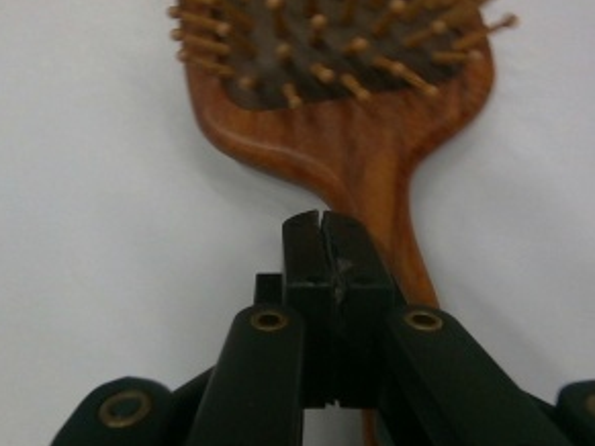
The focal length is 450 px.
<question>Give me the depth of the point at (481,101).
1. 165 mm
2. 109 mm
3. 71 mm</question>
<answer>2</answer>
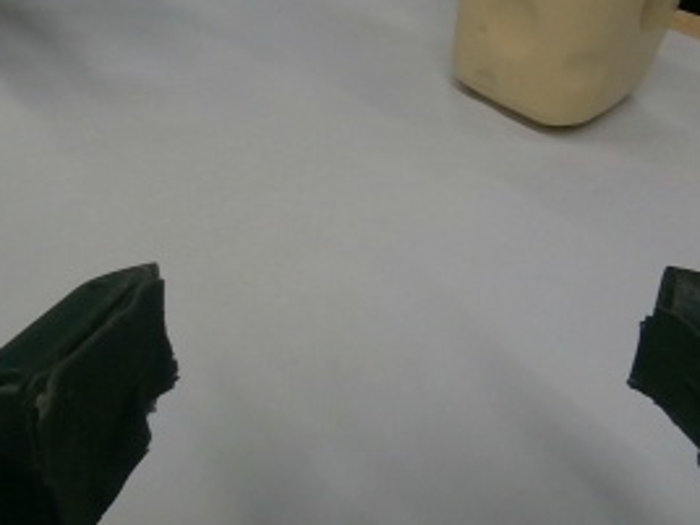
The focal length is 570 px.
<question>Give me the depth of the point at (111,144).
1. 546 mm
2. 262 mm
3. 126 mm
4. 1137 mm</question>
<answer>2</answer>
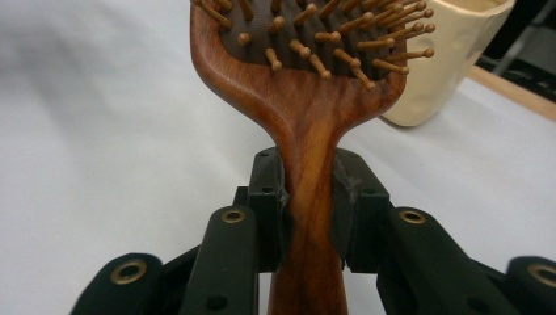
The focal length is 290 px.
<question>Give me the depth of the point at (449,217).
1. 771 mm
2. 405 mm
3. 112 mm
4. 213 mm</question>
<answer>4</answer>
